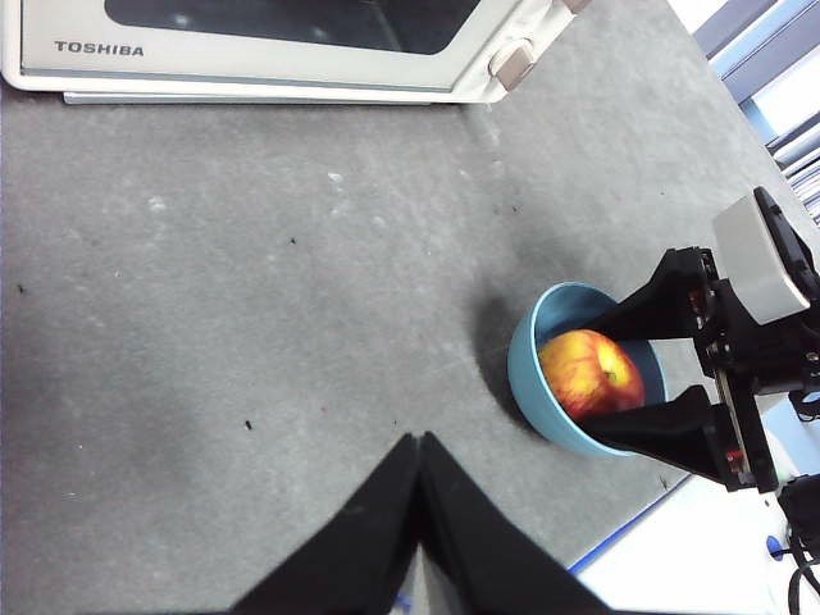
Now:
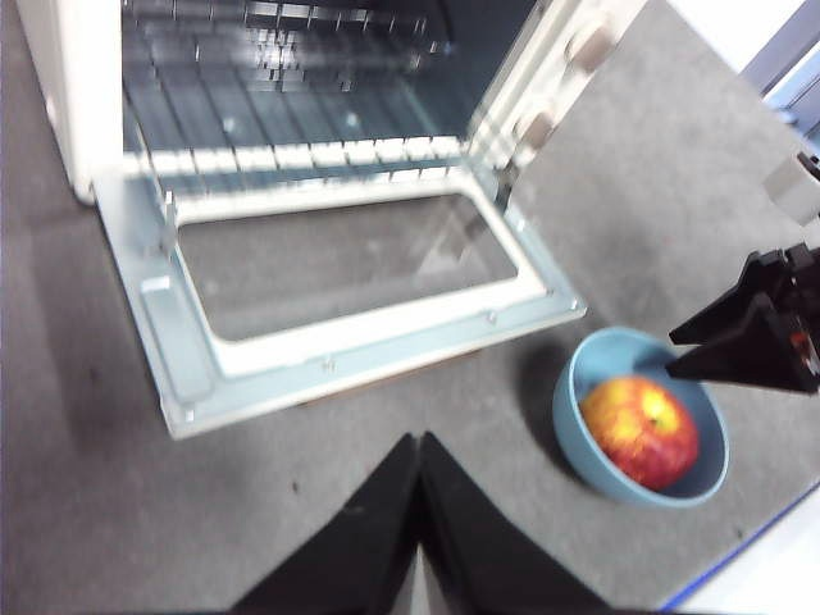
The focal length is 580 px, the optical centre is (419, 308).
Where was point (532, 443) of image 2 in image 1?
[485, 391]
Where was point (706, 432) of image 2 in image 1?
[650, 382]
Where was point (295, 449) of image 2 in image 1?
[248, 385]
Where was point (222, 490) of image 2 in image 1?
[169, 425]
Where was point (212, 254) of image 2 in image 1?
[157, 166]
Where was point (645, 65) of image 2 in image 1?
[608, 17]
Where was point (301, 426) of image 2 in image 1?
[256, 362]
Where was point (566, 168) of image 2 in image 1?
[530, 114]
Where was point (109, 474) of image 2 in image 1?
[40, 404]
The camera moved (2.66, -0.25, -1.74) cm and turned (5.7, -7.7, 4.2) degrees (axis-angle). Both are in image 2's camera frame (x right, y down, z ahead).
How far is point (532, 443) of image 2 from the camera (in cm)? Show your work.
Same point in image 1: (485, 391)
Lens distortion: small
Corrected for the turn = (485, 391) rotated by (-5.7, 7.7, -4.2) degrees = (576, 446)
Disparity in x = 576 − 532 = 44 px
Pixels from centre = 576 − 419 = 157 px
Depth = (focal length × move right − pixels from centre × move ahead) / disparity = (580 × 2.66 − 157 × (-1.74)) / 44 = (1542.8 − (-273.18)) / 44 = 1815.98 / 44 = 41.3 cm
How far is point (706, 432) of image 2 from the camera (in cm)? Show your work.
Same point in image 1: (650, 382)
Lens distortion: small
Corrected for the turn = (650, 382) rotated by (-5.7, 7.7, -4.2) degrees = (759, 427)
Disparity in x = 759 − 706 = 53 px
Pixels from centre = 759 − 419 = 340 px
Depth = (focal length × move right − pixels from centre × move ahead) / disparity = (580 × 2.66 − 340 × (-1.74)) / 53 = (1542.8 − (-591.6)) / 53 = 2134.4 / 53 = 40.3 cm
